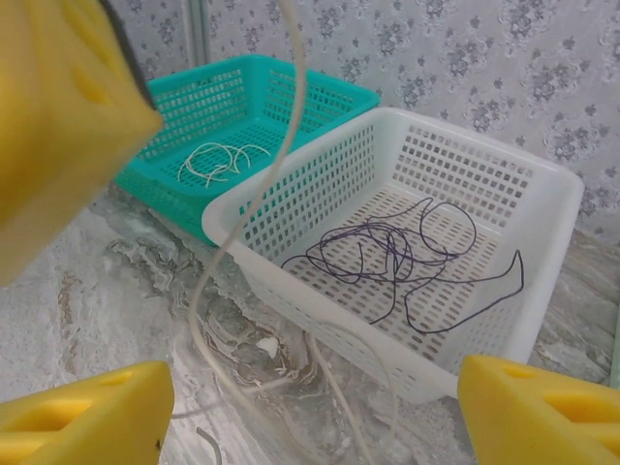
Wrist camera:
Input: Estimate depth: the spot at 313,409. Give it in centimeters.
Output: It's 30.7 centimeters away.
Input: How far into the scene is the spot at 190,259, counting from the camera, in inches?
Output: It's 16.5 inches away.
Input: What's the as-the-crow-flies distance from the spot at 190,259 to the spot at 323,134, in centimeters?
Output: I get 20.8 centimeters.
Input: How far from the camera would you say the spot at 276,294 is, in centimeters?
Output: 32.7 centimeters, roughly.
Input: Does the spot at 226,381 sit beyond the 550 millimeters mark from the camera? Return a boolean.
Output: False
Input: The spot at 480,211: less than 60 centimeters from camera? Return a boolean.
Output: True
